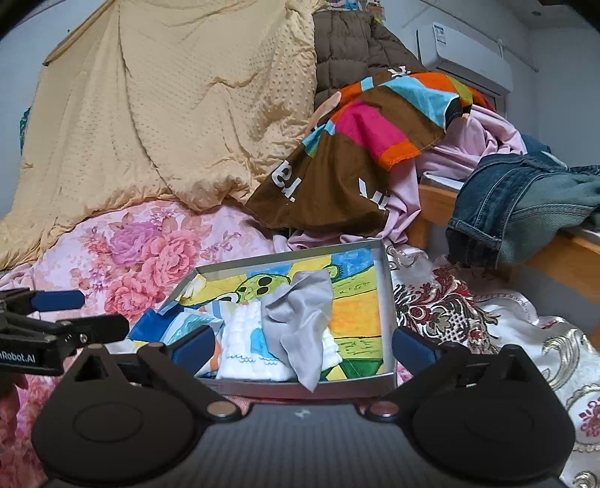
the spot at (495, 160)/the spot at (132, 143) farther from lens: The spot at (132, 143)
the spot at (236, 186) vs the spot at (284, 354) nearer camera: The spot at (284, 354)
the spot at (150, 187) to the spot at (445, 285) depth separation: 33.7 centimeters
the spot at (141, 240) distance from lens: 56.7 centimeters
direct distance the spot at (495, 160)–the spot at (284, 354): 36.4 centimeters
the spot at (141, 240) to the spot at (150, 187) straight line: 15.3 centimeters
